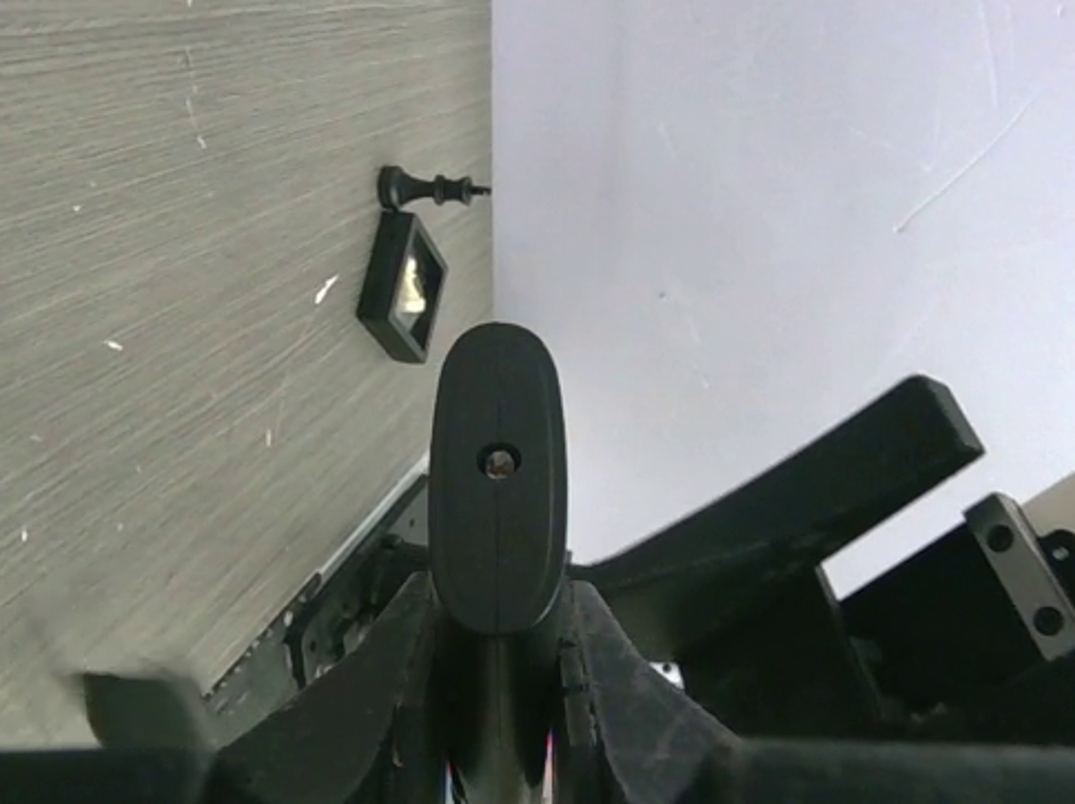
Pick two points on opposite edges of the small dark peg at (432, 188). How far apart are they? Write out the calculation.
Physical size: about 6.3 cm
Edge pixels: (380, 188), (488, 188)
Size in the image = 488 - 380 = 108 px
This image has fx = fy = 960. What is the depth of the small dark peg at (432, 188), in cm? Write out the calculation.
Depth = focal length * physical size / size in the image = 960 * 6.3 / 108 = 56.0 cm
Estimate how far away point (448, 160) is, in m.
0.649
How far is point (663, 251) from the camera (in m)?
0.766
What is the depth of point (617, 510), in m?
0.889
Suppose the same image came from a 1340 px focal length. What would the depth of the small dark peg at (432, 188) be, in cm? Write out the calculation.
Depth = focal length * physical size / size in the image = 1340 * 6.3 / 108 = 78.2 cm
